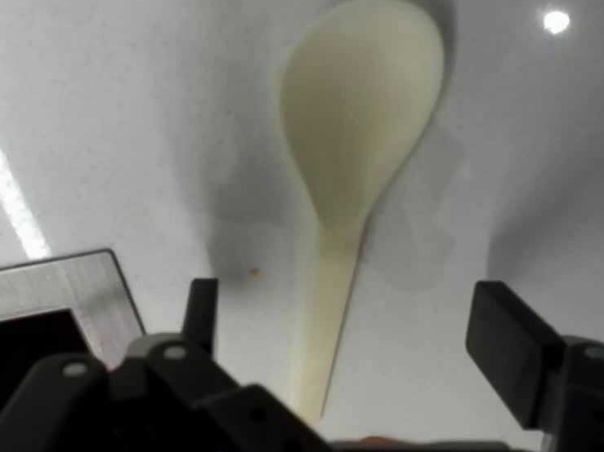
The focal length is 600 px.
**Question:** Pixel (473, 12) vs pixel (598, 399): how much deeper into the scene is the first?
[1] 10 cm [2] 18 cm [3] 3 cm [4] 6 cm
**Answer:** [3]

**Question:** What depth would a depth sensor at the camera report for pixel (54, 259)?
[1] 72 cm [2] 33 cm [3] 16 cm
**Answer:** [3]

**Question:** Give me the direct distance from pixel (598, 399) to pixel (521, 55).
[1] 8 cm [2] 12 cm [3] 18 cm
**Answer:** [1]

